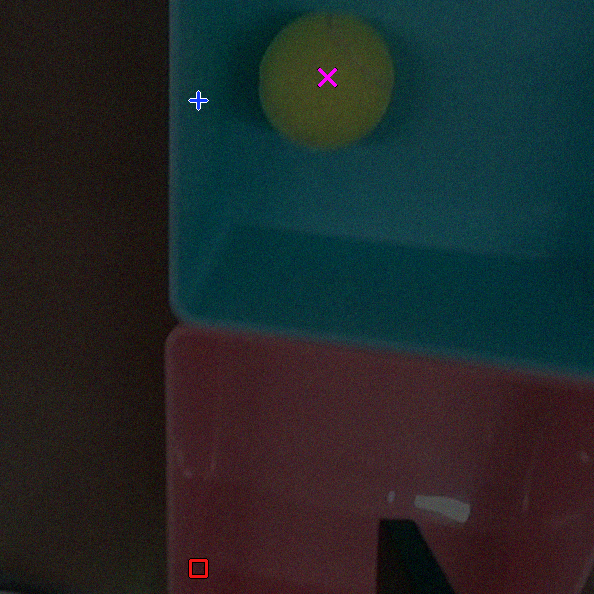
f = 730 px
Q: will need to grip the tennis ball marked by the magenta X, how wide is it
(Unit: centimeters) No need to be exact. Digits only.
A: 6
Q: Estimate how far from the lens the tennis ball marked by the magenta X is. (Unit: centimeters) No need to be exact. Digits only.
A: 33
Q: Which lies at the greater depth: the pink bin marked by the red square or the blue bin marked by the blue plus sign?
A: pink bin
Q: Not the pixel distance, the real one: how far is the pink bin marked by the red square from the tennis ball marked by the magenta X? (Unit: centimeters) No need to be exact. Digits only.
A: 38
